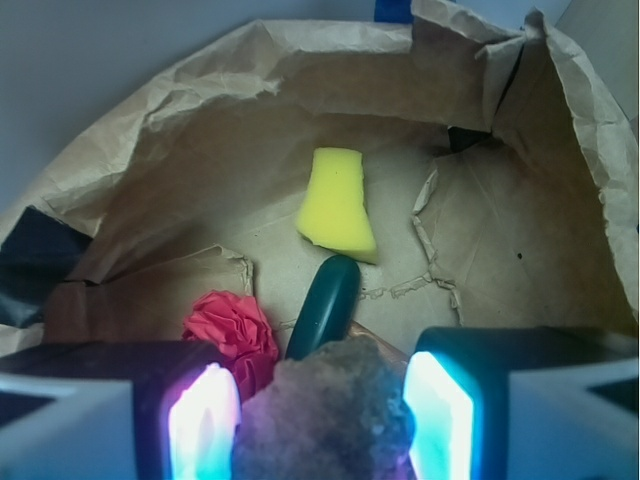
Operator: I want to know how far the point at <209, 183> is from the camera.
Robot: Close to 18.9 cm.
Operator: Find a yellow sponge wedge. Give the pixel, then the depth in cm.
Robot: <338, 205>, 17.5 cm
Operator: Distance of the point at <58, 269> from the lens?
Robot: That's 10.6 cm.
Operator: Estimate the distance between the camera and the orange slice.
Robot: This photo doesn't show any orange slice.
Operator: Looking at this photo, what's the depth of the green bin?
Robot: I'd need a view that shows the green bin, and this one doesn't.
